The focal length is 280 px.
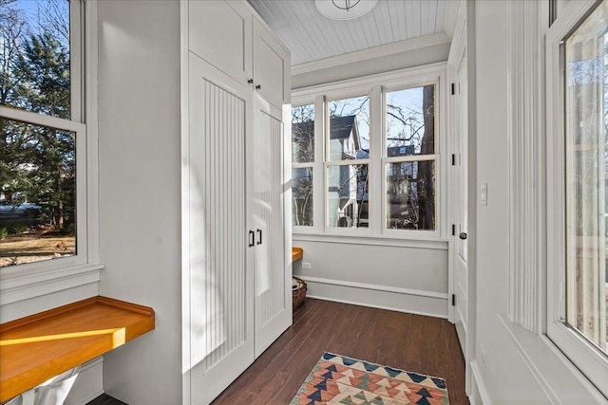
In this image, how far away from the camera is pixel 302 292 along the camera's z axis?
3.26 meters

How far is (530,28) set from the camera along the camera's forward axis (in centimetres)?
104

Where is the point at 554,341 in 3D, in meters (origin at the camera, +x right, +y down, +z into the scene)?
(0.81, 0.45, 0.91)

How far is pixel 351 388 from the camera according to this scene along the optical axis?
1.86m

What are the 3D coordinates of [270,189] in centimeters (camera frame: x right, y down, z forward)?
(-29, -11, 242)

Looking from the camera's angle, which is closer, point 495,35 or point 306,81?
point 495,35

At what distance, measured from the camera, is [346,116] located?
349cm

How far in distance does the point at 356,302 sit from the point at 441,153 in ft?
6.33

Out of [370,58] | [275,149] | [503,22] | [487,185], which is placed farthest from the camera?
[370,58]

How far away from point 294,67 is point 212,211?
8.58 feet

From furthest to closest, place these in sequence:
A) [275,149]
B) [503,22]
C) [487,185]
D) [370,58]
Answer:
[370,58] > [275,149] > [487,185] > [503,22]

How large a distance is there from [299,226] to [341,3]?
2433 millimetres

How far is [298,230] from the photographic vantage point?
12.1 ft

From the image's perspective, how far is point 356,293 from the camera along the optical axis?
3322 mm

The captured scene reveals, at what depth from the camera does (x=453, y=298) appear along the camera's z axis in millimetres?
2812

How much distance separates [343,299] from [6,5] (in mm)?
3598

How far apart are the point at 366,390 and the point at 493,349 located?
85 centimetres

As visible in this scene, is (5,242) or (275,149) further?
(275,149)

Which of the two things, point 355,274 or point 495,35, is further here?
point 355,274

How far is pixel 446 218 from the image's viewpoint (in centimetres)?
295

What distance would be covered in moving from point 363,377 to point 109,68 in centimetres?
264

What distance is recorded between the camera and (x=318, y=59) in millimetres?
3436

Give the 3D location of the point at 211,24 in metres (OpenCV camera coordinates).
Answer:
(-0.57, -1.10, 1.73)
